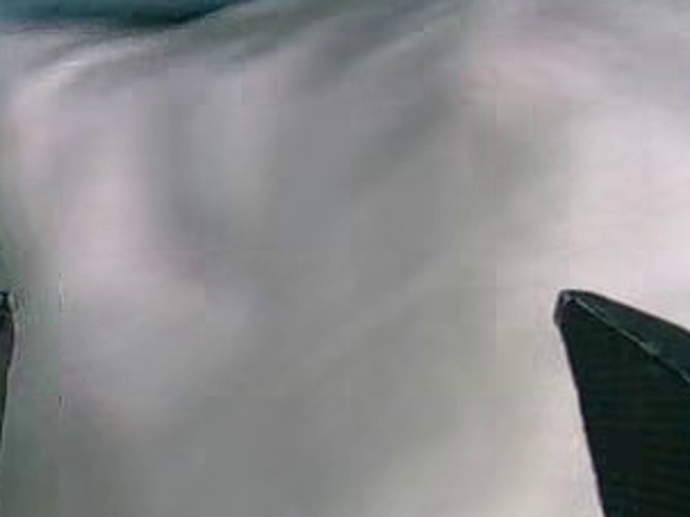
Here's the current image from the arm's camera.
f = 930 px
> What distance separates the spot at pixel 629,468 from the camera? Measure in inches. Just the number.
4.0
> How far apart are the spot at pixel 663,436 and the spot at pixel 627,313 in real space, point to point? Measure in inches. Just the number.
0.7
> From the spot at pixel 627,486, how far is the spot at pixel 666,374? Measure in inches. Just the number.
0.6
> Using depth, how far is the spot at pixel 629,468 from the spot at pixel 682,479? Measure in inches. Just the number.
0.4
> I want to know how far the spot at pixel 627,486 is from the camera. Measure in inches. Just the number.
4.1
> depth from camera for the spot at pixel 663,436
Measure in inches. Just the number.
3.8
> Where along the depth axis is the spot at pixel 666,374, counting from the camera? Measure in inches. Just the number.
3.8
> Depth estimate for the spot at pixel 627,313, please. Measure in inches. Just the number.
4.3
